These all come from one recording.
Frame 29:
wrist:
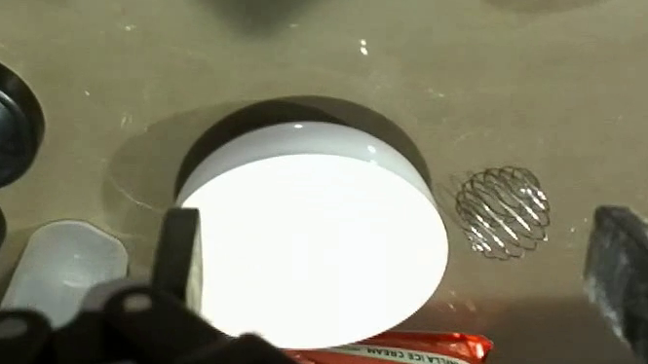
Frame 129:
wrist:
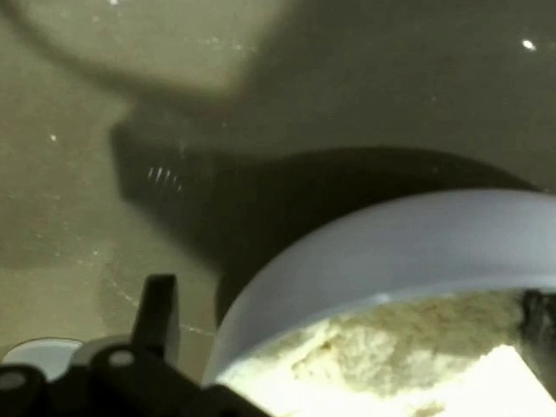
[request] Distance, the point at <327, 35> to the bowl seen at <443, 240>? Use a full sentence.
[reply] The distance of the point at <327, 35> from the bowl seen at <443, 240> is about 0.066 m.
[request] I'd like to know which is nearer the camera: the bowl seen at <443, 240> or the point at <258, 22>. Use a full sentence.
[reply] Comparing how far the bowl seen at <443, 240> and the point at <258, 22> are from the camera, the nearer is the bowl seen at <443, 240>.
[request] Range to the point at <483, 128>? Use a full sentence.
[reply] The point at <483, 128> appears at a camera distance of 0.192 m.
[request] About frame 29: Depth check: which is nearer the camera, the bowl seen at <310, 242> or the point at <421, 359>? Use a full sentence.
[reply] The nearer to the camera, of the bowl seen at <310, 242> and the point at <421, 359>, is the bowl seen at <310, 242>.
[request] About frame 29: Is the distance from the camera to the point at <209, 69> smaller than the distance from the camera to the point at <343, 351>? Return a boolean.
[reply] True
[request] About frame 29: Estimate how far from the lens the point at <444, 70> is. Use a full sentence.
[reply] The point at <444, 70> sits 0.417 m from the camera.
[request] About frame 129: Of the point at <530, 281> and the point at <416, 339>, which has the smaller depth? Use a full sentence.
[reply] When the point at <530, 281> and the point at <416, 339> are compared by distance to the camera, the closer is the point at <530, 281>.
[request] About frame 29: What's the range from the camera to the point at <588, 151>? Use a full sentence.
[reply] In camera coordinates, the point at <588, 151> has a depth of 0.462 m.
